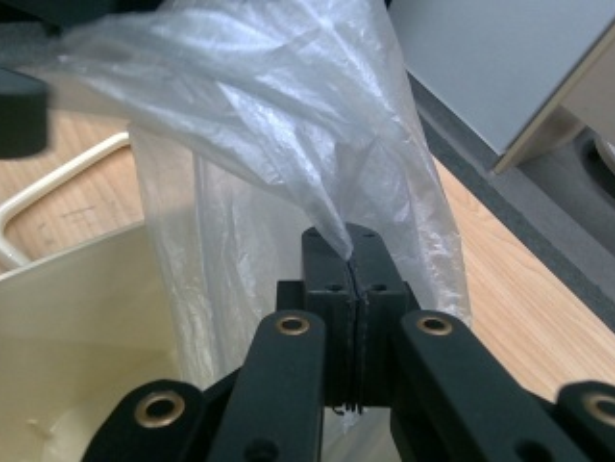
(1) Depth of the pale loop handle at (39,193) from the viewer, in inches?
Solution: 12.5
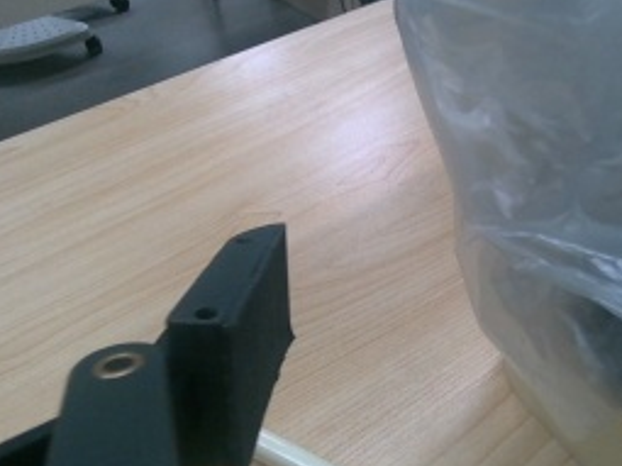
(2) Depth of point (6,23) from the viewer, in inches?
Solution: 49.3
